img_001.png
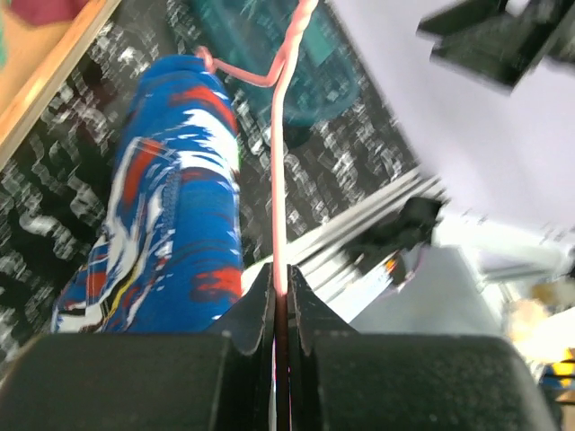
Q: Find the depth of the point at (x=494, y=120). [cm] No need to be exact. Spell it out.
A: seventy-six centimetres
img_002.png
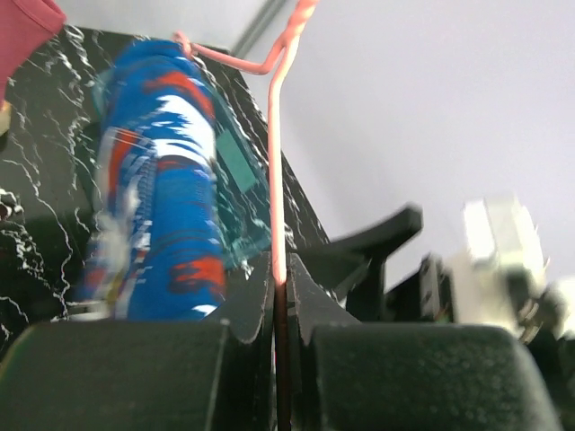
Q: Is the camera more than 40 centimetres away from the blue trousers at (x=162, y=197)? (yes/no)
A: no
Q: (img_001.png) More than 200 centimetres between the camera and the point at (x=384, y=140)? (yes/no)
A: no
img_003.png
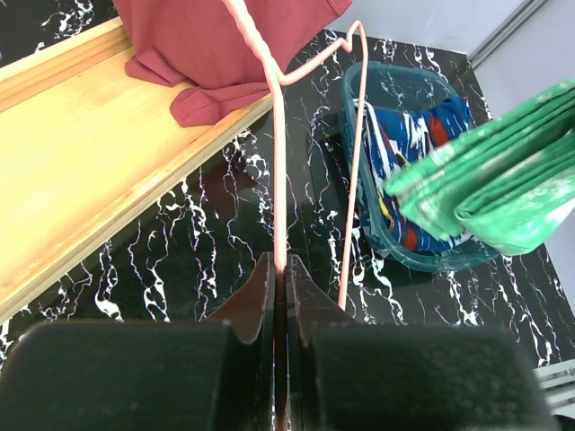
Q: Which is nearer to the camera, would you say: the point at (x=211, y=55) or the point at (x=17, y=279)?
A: the point at (x=17, y=279)
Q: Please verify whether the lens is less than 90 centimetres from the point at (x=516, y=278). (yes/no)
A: yes
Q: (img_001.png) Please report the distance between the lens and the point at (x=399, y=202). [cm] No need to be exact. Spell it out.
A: eighty centimetres
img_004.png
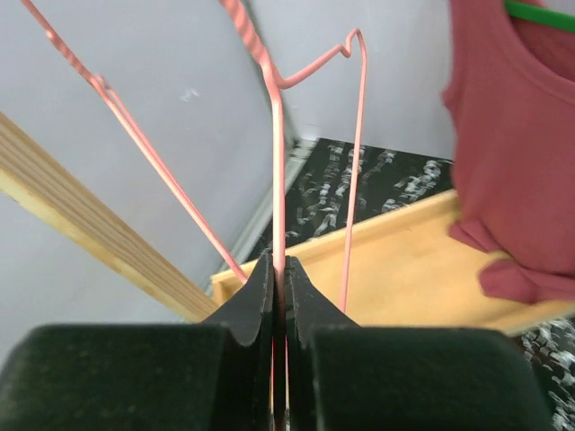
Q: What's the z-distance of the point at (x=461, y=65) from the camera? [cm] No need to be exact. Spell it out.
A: forty-one centimetres
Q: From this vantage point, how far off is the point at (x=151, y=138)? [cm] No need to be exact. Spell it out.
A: fifty-four centimetres
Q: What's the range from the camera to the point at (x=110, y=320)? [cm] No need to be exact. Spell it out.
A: fifty-six centimetres
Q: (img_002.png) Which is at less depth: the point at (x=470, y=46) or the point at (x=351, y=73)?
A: the point at (x=470, y=46)
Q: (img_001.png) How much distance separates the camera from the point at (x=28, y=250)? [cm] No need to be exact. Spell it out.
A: forty centimetres
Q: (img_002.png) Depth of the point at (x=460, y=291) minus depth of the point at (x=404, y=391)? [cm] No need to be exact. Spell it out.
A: sixteen centimetres
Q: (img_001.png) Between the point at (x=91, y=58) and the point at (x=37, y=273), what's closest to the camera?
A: the point at (x=37, y=273)
